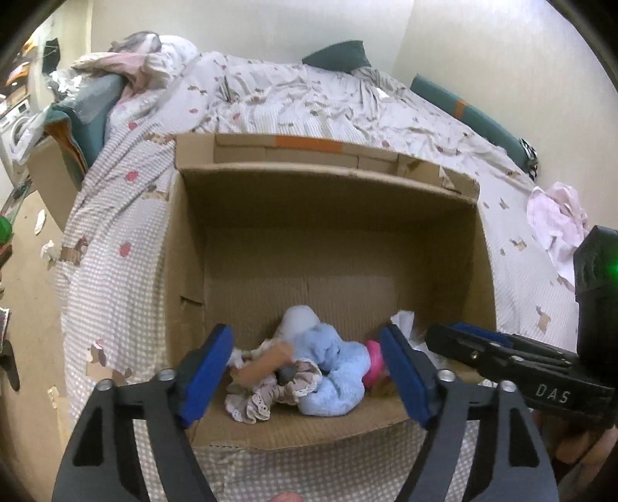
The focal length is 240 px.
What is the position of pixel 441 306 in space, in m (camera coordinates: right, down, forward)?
(0.168, 0.054, 0.259)

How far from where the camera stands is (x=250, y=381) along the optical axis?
16.3cm

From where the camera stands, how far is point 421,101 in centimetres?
101.3

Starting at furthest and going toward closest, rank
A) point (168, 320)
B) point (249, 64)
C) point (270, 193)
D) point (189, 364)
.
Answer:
point (249, 64)
point (270, 193)
point (168, 320)
point (189, 364)

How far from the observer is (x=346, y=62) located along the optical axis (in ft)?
3.467

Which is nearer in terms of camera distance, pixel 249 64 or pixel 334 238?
pixel 334 238

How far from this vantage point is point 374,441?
179 millimetres

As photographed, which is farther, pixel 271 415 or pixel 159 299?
pixel 159 299

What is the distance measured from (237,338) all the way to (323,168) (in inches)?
6.66

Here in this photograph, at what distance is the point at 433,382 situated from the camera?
0.222 feet

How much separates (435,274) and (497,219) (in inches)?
16.25

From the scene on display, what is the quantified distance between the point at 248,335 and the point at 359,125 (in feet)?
2.247

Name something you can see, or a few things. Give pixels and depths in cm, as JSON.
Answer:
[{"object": "bed", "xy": [309, 104], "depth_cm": 67.1}, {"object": "box", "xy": [332, 263], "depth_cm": 25.6}]

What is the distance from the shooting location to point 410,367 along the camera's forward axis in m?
0.077

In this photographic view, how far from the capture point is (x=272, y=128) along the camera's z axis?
470 millimetres

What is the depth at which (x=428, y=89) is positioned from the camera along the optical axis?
38.83 inches

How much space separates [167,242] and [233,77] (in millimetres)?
870

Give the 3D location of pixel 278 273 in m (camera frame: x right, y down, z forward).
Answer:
(-0.028, 0.010, 0.240)
